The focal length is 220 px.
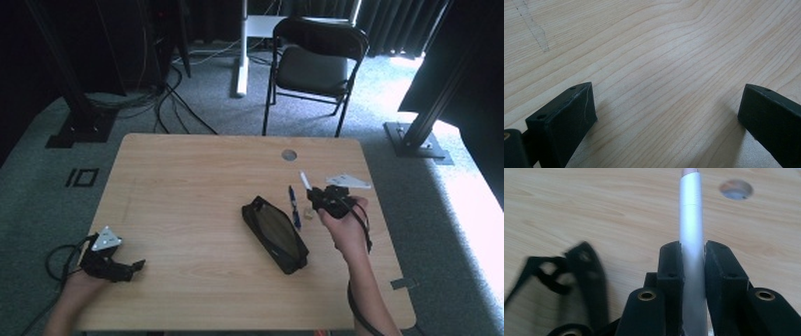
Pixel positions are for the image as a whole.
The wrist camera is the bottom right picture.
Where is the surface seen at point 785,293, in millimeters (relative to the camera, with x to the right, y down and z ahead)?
(137, 43, 221)

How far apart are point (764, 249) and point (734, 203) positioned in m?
0.087

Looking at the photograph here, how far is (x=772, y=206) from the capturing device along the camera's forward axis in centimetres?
29.9

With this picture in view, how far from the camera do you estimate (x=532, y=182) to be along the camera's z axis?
422 millimetres

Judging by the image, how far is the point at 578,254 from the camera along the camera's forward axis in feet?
0.705

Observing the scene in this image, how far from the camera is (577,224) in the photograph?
0.332 meters

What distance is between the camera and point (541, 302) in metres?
0.258

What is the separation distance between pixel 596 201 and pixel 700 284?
29.9 centimetres

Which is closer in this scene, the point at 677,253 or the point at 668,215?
the point at 677,253

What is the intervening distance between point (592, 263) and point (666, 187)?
7.95 inches

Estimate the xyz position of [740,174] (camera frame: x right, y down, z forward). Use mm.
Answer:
(143, -126, 351)

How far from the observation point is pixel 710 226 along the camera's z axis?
0.292m

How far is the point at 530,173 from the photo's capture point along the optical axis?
17.33 inches

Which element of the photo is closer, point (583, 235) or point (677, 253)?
point (677, 253)

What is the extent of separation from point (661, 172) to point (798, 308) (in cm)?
29.1

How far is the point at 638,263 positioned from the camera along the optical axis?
0.894ft
